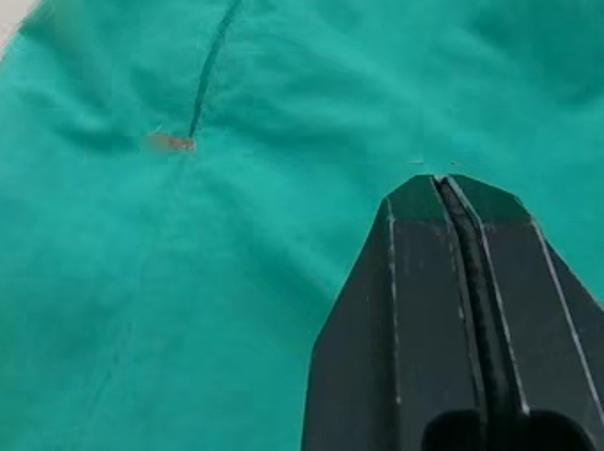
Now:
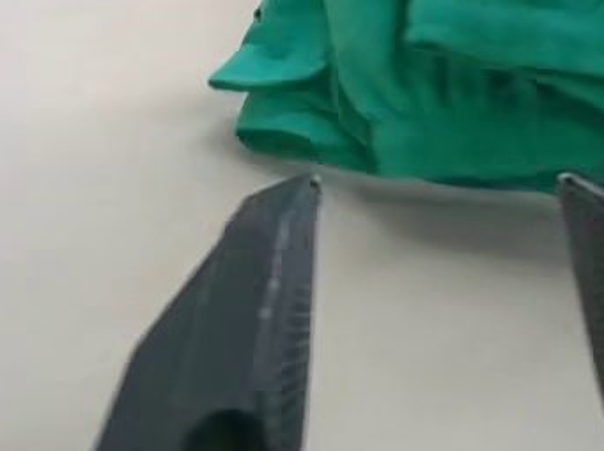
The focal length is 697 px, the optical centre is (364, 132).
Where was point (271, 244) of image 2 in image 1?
on the gripper
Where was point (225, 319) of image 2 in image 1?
on the gripper
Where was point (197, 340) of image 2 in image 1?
on the gripper
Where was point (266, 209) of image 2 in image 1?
on the gripper
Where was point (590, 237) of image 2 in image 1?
on the gripper
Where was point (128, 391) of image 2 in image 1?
on the gripper
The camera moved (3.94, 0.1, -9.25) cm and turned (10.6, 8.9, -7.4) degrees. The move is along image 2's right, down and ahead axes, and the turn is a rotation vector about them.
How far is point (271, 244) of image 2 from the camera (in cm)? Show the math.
In image 1: it moves with the camera, so can't triangulate
Depth by eye ~ 7.4 cm
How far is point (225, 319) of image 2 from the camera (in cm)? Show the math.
In image 1: it moves with the camera, so can't triangulate
Depth by eye ~ 6.4 cm
